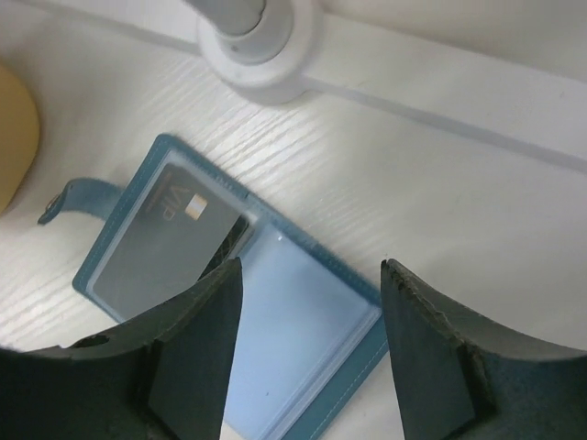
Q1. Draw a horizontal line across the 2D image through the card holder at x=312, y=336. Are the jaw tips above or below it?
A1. above

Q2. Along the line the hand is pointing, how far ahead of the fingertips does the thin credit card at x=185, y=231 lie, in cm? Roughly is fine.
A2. 4

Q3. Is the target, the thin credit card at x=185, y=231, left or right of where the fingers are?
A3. left

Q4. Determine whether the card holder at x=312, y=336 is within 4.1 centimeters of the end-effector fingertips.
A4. no

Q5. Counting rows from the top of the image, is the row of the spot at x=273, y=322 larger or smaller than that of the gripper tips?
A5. larger

